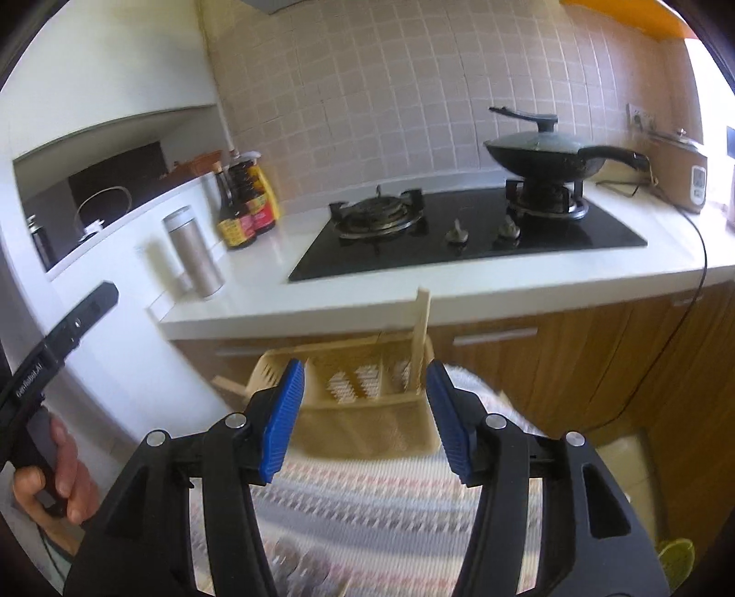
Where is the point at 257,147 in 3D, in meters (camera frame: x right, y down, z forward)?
(-0.383, -0.527, 0.831)

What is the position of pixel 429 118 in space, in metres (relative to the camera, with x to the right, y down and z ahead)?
(0.190, -0.548, 0.718)

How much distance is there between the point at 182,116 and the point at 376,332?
3.106 ft

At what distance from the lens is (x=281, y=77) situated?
0.68 meters

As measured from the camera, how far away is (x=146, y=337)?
19.43 inches

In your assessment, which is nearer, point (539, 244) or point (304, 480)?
point (304, 480)

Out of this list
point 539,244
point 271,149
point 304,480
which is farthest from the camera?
point 271,149

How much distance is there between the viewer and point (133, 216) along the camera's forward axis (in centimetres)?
46.6

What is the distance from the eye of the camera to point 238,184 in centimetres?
75.0

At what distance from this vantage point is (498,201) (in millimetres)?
624

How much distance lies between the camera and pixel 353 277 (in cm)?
47.4

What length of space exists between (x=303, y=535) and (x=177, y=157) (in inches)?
48.31

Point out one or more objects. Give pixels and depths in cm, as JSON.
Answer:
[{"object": "striped woven cloth", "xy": [368, 496], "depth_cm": 27.5}]

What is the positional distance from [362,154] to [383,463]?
83.6cm

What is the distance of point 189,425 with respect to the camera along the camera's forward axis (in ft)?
1.87

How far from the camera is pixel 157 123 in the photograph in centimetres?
57.5

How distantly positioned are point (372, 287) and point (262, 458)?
0.37 m

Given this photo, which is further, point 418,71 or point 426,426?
point 418,71
